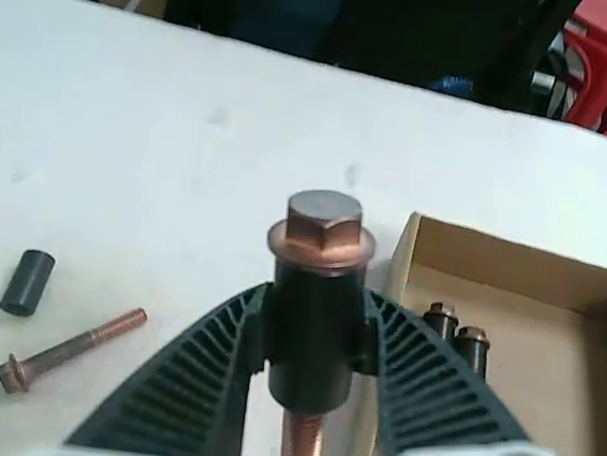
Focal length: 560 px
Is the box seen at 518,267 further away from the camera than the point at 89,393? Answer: Yep
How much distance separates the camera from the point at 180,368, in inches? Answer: 4.0 inches
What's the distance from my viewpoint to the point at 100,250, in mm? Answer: 349 millimetres
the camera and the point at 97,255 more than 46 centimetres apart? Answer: Nope
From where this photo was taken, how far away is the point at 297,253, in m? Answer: 0.113 metres
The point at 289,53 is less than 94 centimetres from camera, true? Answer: Yep
